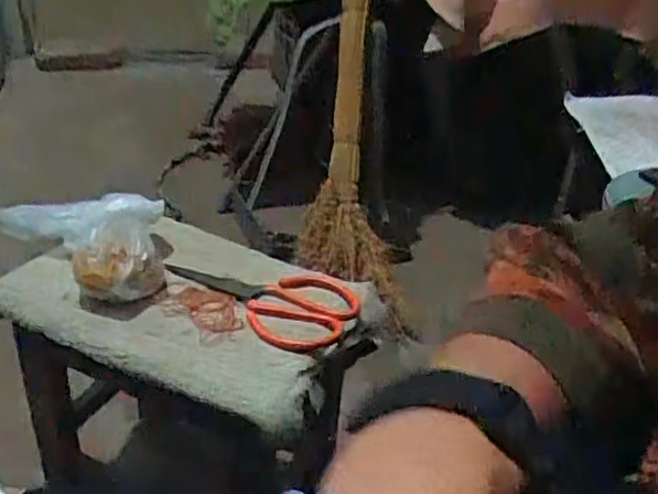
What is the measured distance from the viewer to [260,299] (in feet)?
2.168

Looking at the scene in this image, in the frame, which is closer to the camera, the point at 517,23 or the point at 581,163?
the point at 517,23

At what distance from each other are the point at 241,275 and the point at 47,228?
0.680 feet

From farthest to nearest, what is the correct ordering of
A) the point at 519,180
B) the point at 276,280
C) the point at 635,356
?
the point at 519,180 → the point at 276,280 → the point at 635,356

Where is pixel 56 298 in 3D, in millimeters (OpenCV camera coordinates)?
(-259, 49, 665)

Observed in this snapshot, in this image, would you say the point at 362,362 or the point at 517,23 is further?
the point at 517,23

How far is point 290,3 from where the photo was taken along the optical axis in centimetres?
124.1

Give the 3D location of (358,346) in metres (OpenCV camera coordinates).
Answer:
(0.027, 0.091, 0.642)

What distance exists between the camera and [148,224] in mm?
696

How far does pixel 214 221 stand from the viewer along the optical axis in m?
1.356

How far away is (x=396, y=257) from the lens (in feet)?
3.913

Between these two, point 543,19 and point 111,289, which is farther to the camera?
point 543,19

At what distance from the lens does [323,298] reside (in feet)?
2.205

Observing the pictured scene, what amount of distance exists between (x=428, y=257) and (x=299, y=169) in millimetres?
289

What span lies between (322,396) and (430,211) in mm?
709

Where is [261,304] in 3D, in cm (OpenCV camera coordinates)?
(-6.3, 5.4, 65.6)

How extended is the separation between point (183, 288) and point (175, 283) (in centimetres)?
1.1

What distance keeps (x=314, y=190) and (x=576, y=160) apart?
454mm

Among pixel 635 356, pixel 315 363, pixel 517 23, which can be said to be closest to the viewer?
pixel 635 356

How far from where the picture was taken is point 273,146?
44.23 inches

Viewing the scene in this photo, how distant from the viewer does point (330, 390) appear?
59.9 centimetres

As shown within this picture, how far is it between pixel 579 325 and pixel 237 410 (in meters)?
0.344

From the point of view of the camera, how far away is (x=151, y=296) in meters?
0.641
